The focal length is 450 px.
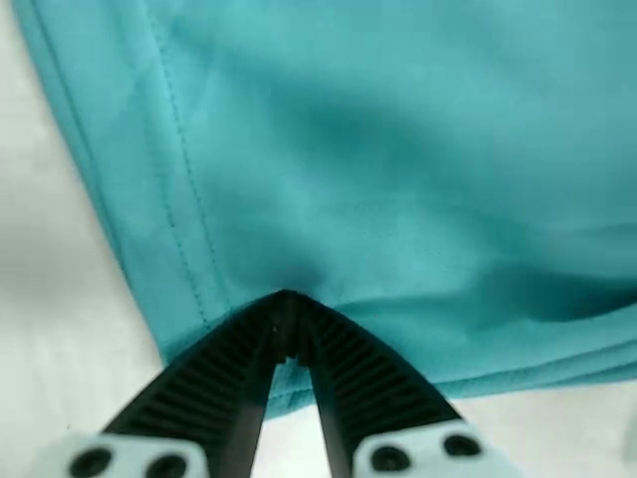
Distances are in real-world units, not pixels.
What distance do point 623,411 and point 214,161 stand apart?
0.136m

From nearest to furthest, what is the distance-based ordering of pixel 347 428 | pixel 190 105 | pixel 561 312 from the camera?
pixel 347 428 < pixel 190 105 < pixel 561 312

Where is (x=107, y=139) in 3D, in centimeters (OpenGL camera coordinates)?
(-4.8, 2.2, -10.2)

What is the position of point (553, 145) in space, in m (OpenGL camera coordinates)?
(0.058, 0.023, -0.112)

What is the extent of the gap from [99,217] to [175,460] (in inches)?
2.43

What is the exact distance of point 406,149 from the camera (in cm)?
11.2

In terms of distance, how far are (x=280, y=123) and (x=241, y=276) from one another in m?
0.040

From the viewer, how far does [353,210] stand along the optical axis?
4.54 inches

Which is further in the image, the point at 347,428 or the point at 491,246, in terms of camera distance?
the point at 491,246

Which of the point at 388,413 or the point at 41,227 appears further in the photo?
the point at 41,227

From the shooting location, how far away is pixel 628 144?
0.112m

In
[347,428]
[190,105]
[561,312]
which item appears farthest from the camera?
[561,312]

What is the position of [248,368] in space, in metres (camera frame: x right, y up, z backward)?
(-0.015, -0.028, -0.097)

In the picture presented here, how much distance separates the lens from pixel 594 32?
0.105 meters

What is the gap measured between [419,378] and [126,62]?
0.092 meters

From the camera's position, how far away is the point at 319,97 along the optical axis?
10.6 centimetres

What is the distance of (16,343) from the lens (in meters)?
0.122

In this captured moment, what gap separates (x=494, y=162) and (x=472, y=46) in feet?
0.092

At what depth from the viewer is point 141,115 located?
102 millimetres

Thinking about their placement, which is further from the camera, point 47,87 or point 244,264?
point 244,264

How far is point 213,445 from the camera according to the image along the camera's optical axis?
7.9cm

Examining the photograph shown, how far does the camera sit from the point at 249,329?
4.24 inches

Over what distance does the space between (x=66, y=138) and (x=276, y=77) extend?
0.049 metres
